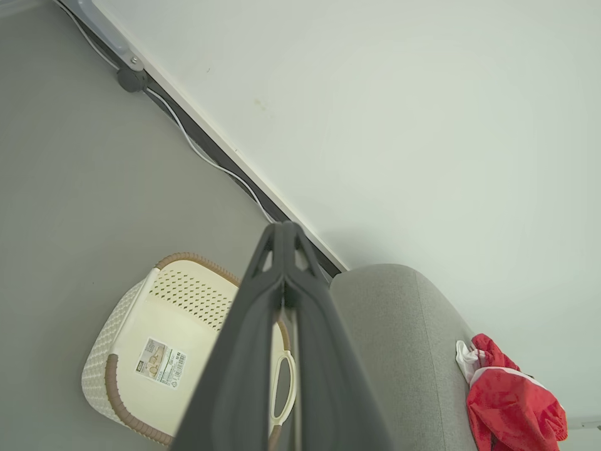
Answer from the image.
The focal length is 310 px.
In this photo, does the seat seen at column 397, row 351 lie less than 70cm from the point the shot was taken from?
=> Yes.
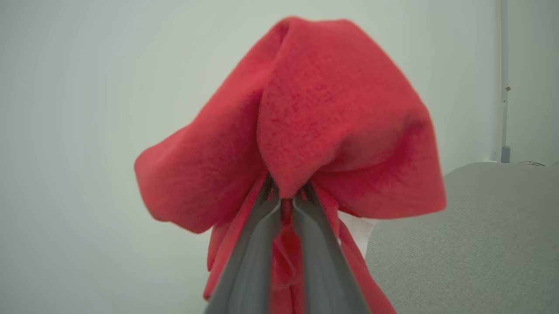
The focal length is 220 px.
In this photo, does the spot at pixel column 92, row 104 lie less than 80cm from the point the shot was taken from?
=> Yes.
